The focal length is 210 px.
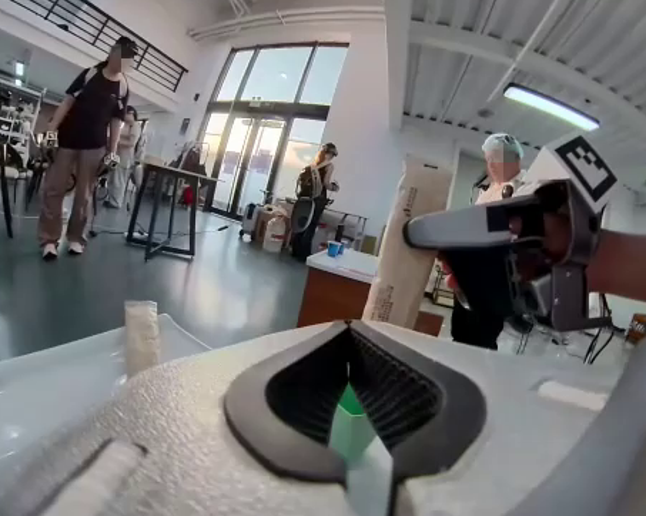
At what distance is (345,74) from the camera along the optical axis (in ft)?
9.978

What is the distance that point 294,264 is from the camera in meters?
2.655

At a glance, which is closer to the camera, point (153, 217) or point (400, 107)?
point (153, 217)

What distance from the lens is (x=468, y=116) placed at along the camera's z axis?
2250mm

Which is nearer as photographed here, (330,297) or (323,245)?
(330,297)

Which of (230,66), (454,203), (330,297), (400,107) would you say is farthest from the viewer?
(230,66)

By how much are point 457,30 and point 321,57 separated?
362.7 cm

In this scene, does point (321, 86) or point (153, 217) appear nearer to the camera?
point (153, 217)

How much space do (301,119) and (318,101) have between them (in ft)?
1.628

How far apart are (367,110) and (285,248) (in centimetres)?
269.0

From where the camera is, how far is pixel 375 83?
290.6 centimetres

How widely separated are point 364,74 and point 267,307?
157.98 inches

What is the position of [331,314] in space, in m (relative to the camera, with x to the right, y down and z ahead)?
(0.037, 0.264, 1.012)

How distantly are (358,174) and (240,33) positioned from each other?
16.860 ft

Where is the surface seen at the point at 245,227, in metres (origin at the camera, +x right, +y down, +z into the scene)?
(-1.173, -0.440, 3.200)

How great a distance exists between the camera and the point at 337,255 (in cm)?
119.9

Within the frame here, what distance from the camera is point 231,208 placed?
441.8 centimetres

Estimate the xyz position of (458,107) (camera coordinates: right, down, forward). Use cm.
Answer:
(186.7, -204.2, 215.2)

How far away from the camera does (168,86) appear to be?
396.5 cm

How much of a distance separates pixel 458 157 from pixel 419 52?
1.917 meters

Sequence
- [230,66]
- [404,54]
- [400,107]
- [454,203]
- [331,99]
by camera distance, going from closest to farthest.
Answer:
[404,54]
[400,107]
[454,203]
[331,99]
[230,66]

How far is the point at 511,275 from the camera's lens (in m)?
0.135

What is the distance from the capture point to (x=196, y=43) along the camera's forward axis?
12.548 feet
